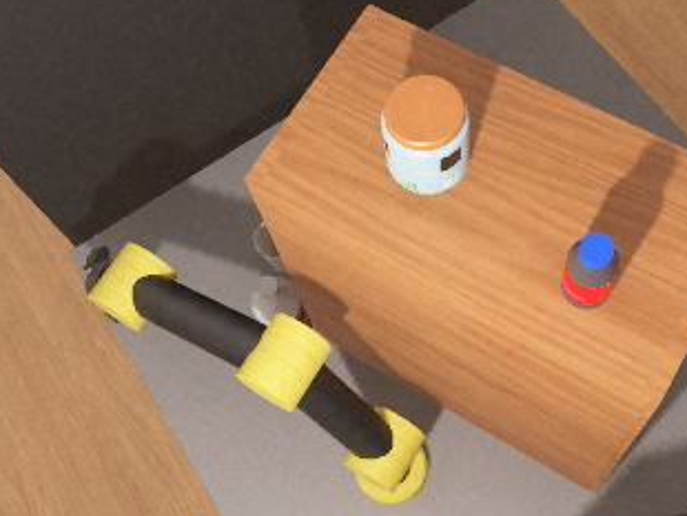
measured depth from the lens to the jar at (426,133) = 0.94 m.
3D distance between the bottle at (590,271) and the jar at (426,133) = 0.20 m.
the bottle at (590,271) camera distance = 0.90 m.
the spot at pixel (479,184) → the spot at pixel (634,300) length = 0.19 m.
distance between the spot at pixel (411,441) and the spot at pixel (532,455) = 0.22 m.
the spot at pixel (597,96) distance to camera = 1.65 m.
